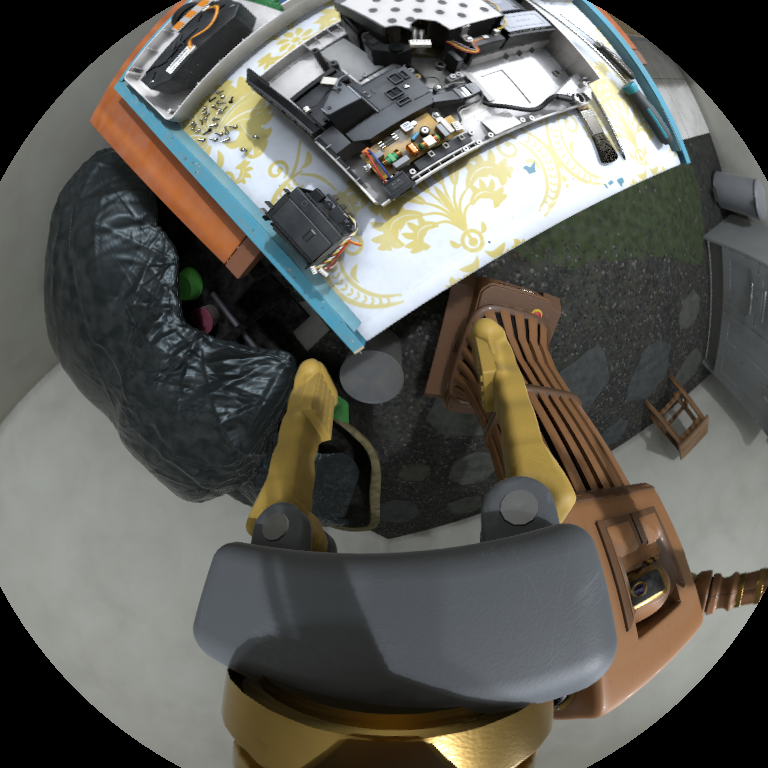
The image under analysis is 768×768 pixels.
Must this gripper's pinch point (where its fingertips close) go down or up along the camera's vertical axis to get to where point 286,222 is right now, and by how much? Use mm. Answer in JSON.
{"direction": "up", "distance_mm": 127}

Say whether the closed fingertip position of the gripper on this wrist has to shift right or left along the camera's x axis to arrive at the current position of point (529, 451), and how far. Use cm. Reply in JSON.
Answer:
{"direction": "right", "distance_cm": 3.2}

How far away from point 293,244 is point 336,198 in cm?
5.7

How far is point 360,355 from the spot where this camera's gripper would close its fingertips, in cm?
74.4

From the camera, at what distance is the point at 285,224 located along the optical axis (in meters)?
0.18

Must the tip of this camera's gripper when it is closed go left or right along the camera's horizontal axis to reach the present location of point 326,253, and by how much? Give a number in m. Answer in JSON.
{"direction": "left", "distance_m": 0.062}

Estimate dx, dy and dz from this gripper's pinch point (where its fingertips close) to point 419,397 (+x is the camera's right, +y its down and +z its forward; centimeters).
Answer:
(16.4, 7.6, 111.9)

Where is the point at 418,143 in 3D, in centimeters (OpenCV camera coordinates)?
(3.1, -21.9, 16.6)

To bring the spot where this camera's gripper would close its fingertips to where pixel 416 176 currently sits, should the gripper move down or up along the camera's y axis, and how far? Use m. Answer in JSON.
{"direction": "up", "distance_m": 0.182}

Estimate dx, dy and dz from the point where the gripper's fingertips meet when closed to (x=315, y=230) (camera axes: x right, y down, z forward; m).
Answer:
(-0.065, -0.118, 0.053)

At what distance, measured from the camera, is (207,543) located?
1.05 m

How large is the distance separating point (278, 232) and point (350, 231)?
7.9 centimetres

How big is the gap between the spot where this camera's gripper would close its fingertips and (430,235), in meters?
0.19

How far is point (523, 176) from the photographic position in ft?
0.62

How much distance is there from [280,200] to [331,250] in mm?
75

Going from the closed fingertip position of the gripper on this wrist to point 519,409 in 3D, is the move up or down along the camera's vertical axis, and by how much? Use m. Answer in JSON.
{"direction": "down", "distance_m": 0.019}

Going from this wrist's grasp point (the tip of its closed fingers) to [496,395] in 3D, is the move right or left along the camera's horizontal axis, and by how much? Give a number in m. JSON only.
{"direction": "right", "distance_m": 0.033}

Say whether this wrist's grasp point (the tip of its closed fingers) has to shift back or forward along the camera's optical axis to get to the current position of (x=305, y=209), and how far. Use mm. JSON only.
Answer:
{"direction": "forward", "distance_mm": 43}

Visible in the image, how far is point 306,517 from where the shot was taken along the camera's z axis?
0.07 m

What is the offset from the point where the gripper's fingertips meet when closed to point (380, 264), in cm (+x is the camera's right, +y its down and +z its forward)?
(-1.2, -11.9, 13.0)
